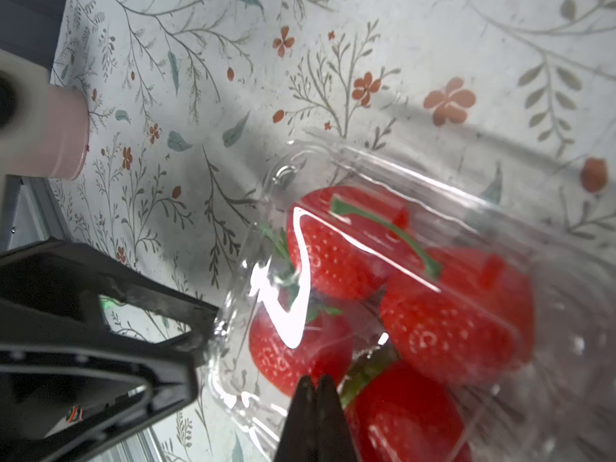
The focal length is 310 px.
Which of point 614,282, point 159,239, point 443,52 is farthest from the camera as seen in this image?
point 159,239

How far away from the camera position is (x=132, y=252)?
0.840 feet

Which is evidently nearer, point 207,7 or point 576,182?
point 576,182

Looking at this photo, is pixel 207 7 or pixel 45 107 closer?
pixel 45 107

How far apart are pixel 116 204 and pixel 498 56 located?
0.292 metres

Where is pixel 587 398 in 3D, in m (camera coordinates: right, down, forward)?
(0.081, 0.045, 0.088)

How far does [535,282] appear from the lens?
0.310ft

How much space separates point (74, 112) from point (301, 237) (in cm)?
32.2

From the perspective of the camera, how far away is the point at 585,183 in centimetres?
8.7

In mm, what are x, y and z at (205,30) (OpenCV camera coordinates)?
(-66, -121, 197)

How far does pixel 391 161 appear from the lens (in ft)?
0.402

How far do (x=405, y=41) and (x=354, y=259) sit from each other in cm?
8.5

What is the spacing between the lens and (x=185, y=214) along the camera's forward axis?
0.692 feet

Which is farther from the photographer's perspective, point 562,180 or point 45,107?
point 45,107

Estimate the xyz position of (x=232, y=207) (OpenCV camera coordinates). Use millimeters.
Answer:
(-44, -13, 182)

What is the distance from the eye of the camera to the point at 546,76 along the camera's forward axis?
9.1 cm

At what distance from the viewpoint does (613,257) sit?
8.3 centimetres

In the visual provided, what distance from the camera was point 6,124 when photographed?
0.102 meters

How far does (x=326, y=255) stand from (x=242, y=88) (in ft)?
0.401

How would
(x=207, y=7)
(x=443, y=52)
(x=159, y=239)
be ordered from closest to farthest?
(x=443, y=52) < (x=207, y=7) < (x=159, y=239)

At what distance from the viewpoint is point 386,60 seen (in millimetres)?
123

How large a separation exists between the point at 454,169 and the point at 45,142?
0.350 metres

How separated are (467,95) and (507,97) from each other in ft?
0.041
